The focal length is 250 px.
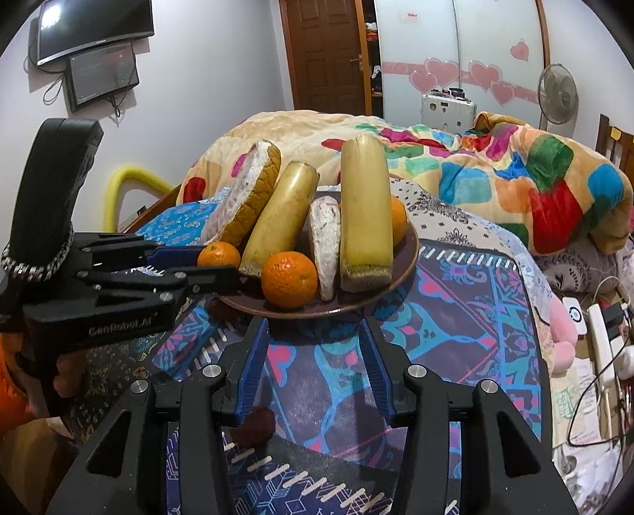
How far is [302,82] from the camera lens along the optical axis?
221.1 centimetres

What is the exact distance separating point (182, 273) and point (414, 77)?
2.054 m

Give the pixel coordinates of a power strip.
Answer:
(599, 339)

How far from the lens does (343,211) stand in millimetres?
165

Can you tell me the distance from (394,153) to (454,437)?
61.3 centimetres

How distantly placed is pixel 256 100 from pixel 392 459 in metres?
2.487

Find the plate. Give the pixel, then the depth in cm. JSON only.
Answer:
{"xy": [360, 303], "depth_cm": 15.0}

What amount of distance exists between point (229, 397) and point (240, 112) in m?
2.201

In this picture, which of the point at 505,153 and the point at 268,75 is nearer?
the point at 505,153

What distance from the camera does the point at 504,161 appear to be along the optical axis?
53.4cm

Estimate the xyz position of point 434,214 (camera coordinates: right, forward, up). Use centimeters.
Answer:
(13.0, 25.2, 4.8)

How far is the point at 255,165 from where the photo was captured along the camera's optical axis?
18.8 cm

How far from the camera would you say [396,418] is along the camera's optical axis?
0.062 meters

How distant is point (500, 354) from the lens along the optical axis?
0.410 feet

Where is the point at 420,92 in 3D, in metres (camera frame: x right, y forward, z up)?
(0.788, 1.484, 1.252)

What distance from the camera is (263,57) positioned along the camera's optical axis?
1.836 m

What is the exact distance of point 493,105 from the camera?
1270mm

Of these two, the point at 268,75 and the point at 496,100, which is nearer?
the point at 496,100

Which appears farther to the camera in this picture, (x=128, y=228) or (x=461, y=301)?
(x=128, y=228)
